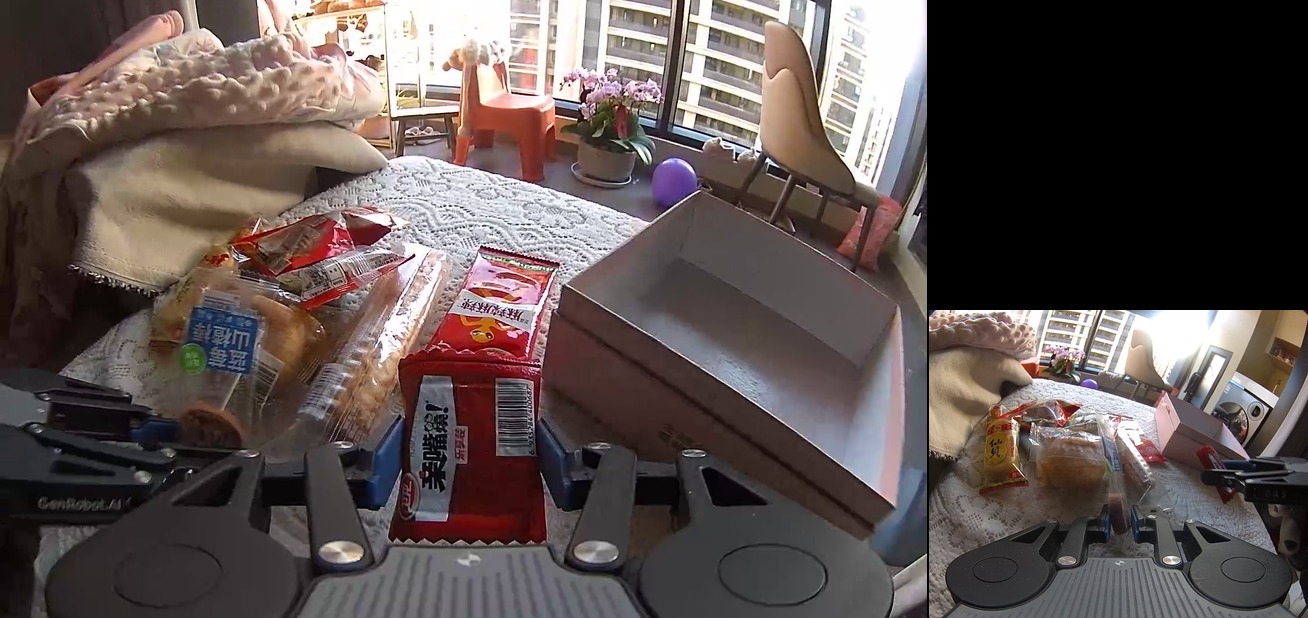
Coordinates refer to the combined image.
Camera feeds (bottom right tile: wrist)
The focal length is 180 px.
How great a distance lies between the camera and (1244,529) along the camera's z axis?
0.24 meters

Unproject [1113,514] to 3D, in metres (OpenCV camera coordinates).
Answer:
(-0.004, 0.035, 0.127)

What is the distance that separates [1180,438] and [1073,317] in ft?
7.42

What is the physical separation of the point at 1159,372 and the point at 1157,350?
37.6cm

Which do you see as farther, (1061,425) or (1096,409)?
(1096,409)

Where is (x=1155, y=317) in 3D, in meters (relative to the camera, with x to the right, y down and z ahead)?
(0.449, -1.831, 1.572)

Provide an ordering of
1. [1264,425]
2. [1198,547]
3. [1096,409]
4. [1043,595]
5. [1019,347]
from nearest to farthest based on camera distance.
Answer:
[1043,595] < [1198,547] < [1019,347] < [1096,409] < [1264,425]

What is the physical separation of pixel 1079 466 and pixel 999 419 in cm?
12.7

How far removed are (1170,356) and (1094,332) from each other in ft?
3.71

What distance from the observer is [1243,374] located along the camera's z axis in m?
1.38

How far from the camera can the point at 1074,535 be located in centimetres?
7.8

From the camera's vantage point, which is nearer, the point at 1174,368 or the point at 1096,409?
the point at 1096,409

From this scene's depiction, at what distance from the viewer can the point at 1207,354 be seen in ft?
5.82

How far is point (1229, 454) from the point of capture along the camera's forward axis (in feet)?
0.94

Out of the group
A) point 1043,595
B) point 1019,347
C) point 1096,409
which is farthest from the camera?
point 1096,409

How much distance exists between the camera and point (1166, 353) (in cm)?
206.2

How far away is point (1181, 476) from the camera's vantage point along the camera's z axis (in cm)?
28.3

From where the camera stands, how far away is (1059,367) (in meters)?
1.53

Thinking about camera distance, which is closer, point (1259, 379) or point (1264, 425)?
point (1264, 425)

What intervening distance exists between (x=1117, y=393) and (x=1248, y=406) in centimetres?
149.2

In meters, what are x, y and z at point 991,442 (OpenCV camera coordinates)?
(-0.140, -0.026, 0.156)

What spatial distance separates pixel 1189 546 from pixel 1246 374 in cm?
218.1

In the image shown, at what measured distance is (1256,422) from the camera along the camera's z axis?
1.19 metres
